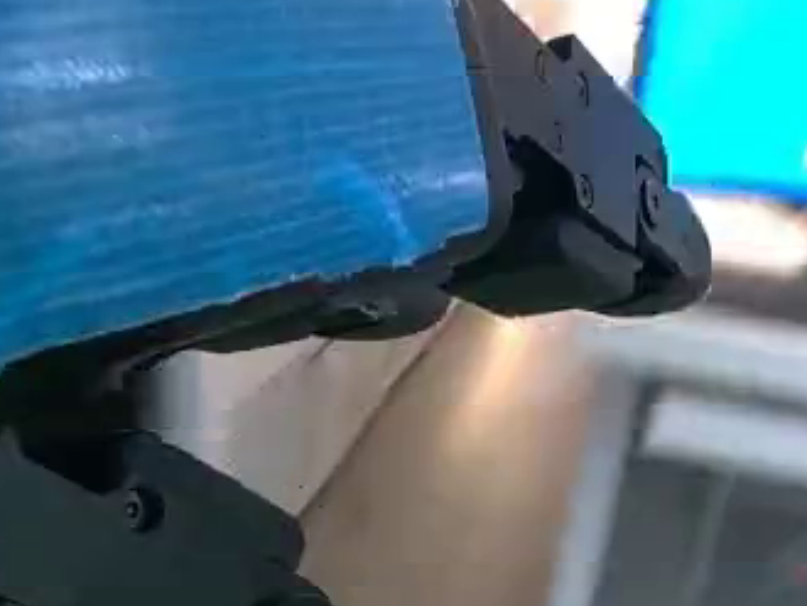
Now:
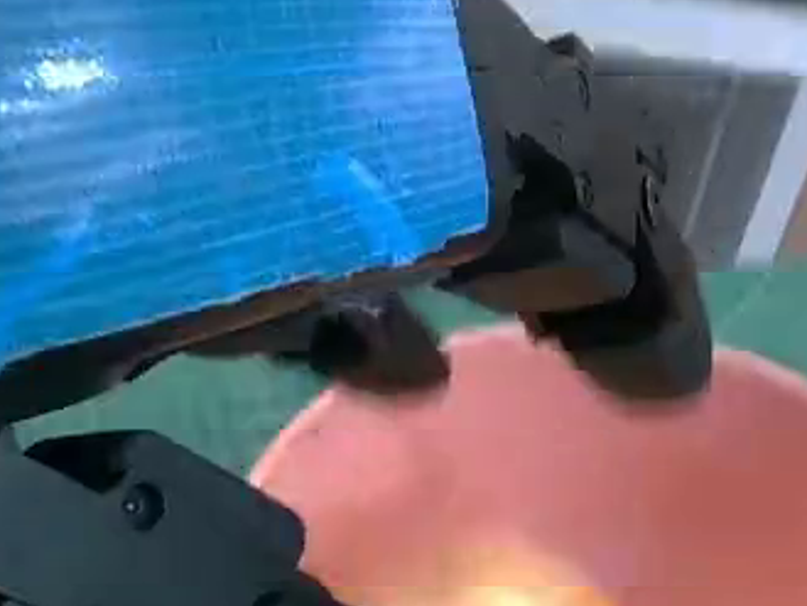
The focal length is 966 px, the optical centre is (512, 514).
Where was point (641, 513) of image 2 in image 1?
out of view
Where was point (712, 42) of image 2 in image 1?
out of view
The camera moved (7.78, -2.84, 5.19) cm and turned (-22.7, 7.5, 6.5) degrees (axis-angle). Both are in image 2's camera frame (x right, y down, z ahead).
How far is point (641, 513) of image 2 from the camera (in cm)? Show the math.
In image 1: out of view, so can't triangulate
Estimated depth ≈ 30.1 cm
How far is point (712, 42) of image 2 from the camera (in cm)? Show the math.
In image 1: out of view, so can't triangulate
Estimated depth ≈ 90.0 cm
